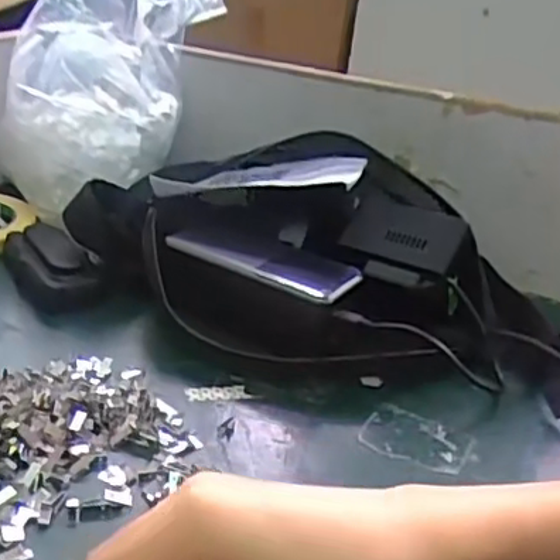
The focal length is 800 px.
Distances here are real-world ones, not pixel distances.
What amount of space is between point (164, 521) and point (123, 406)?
183mm

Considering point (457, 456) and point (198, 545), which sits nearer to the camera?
point (198, 545)

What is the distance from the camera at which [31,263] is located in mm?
545

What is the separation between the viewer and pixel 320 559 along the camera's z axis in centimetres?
25.2

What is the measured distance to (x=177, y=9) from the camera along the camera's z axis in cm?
58.3

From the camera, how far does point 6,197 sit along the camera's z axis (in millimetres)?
666

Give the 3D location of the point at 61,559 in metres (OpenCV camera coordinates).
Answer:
(-0.095, 0.121, 0.335)

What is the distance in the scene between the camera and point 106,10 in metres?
0.602

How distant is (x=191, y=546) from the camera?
9.74 inches

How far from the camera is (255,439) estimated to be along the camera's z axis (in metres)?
0.427

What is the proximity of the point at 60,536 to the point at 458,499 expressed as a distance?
0.572 ft

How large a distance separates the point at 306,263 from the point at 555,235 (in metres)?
0.198

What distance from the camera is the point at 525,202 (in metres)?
0.593

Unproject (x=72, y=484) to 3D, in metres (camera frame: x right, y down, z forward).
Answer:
(-0.100, 0.099, 0.374)

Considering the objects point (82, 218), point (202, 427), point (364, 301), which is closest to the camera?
point (202, 427)

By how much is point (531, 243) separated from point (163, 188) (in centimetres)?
27.2

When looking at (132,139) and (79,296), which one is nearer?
(79,296)

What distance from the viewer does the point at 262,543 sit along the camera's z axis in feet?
0.818

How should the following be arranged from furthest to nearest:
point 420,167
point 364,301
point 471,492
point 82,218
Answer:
1. point 420,167
2. point 82,218
3. point 364,301
4. point 471,492

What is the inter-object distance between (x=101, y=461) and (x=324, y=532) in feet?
0.560

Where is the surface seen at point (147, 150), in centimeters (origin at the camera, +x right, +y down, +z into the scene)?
(-10.6, -10.3, 63.2)

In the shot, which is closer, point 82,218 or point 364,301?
point 364,301

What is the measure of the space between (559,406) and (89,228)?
0.325m
